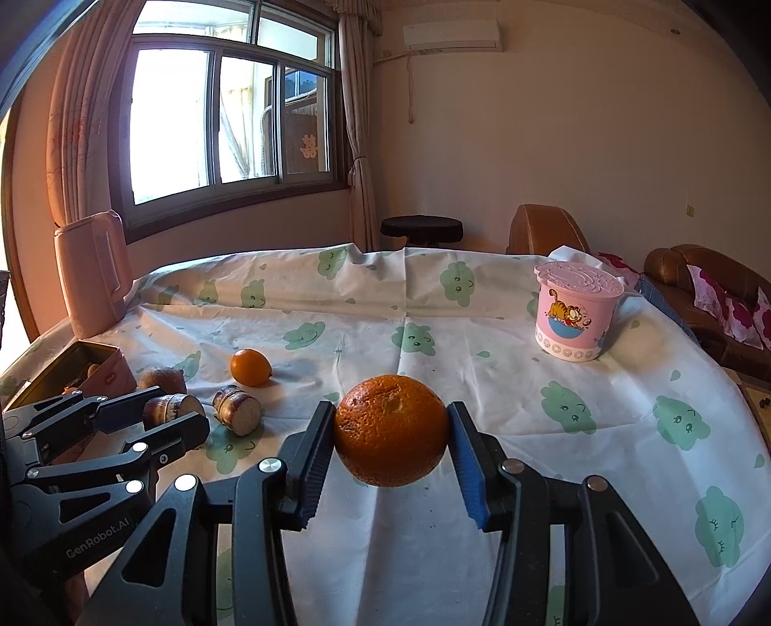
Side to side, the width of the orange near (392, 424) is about four centimetres.
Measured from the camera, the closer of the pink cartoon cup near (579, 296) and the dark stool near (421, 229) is the pink cartoon cup.
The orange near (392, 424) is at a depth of ten centimetres.
